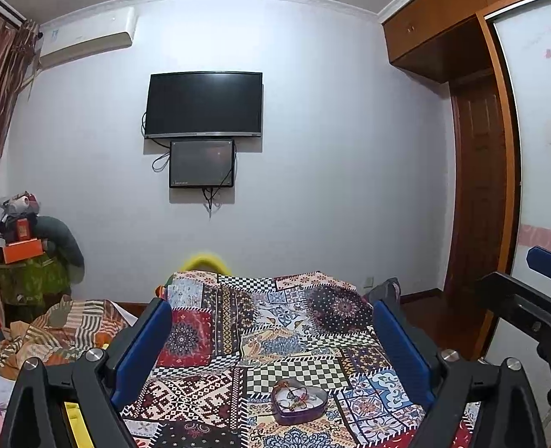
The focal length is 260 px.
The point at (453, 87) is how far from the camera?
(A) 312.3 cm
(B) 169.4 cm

B

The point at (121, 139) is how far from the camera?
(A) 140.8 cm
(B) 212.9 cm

A

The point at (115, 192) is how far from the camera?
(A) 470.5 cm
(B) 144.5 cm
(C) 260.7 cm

B

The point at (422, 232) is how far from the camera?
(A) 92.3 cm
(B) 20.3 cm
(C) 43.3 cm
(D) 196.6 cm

D

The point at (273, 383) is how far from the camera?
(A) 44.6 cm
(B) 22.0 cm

A

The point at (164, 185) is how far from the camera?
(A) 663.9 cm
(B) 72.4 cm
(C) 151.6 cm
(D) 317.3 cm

C

